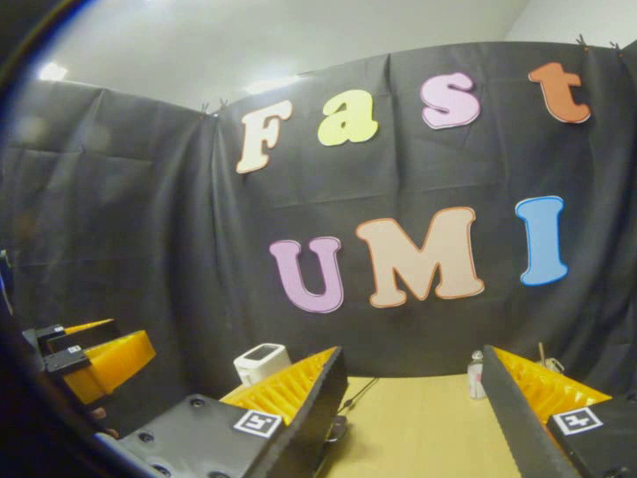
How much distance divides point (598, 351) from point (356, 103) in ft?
4.491

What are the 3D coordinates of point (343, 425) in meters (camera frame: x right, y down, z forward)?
(0.012, 0.573, 0.616)

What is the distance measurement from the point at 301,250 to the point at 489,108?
837 millimetres

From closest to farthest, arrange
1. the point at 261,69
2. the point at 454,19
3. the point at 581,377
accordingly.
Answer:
the point at 581,377, the point at 454,19, the point at 261,69

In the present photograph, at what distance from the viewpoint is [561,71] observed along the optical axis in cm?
53.7

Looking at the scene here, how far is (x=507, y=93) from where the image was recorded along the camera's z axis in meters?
0.647

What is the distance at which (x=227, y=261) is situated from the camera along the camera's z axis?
113.6cm

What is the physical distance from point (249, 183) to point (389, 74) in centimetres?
70.2

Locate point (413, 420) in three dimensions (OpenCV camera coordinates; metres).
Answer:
(0.212, 0.596, 0.616)

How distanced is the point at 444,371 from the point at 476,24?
2.779 meters

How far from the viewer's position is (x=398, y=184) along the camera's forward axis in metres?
0.828

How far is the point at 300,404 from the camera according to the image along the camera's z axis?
0.327 feet

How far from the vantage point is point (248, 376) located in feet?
2.724

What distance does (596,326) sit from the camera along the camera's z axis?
1.807ft

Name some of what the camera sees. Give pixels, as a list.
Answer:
- small bottle (475, 374)

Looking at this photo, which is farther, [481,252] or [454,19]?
[454,19]

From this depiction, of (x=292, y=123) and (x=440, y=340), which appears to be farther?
(x=292, y=123)

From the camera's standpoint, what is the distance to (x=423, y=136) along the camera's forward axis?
30.83 inches
